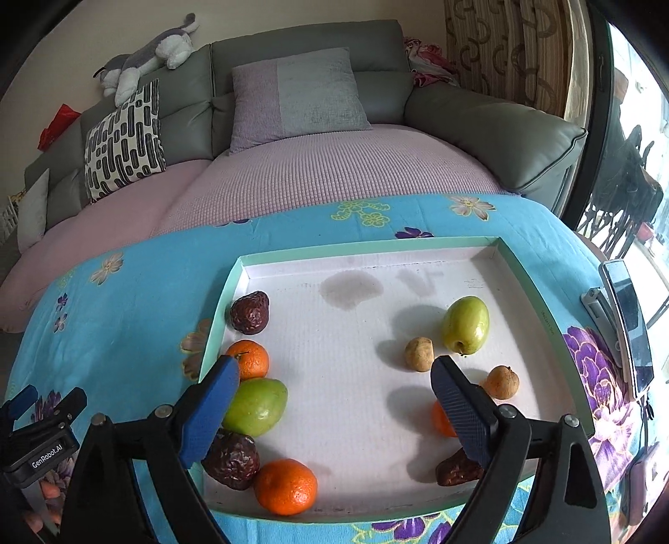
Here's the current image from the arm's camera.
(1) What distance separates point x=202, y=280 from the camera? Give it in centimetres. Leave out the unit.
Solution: 27.7
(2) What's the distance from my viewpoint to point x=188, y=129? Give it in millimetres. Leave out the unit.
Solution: 697
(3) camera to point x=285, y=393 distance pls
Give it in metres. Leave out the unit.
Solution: 0.165
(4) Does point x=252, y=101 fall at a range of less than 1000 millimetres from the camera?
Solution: Yep
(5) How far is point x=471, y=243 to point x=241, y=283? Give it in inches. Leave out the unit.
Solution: 9.8
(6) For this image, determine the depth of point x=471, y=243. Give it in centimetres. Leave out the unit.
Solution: 24.9
